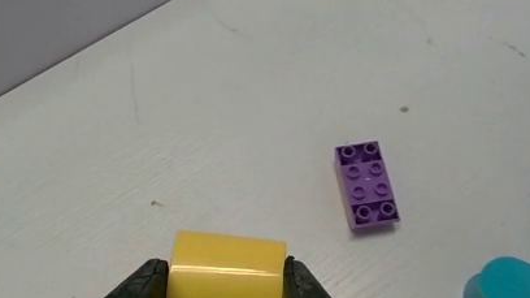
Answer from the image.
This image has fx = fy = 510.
If a scanner bar swept this photo starting at its right side, which would it pass over later, the purple brick at column 361, row 168 or the yellow brick at column 225, row 279?
The yellow brick.
Using pixel coordinates with the origin at the top-left corner, does the purple brick at column 361, row 168 have a smaller x value than the yellow brick at column 225, row 279?
No.
Which of the purple brick at column 361, row 168 or the yellow brick at column 225, row 279 would a wiper moving upward from the image's bottom border reach sooner?
The yellow brick.
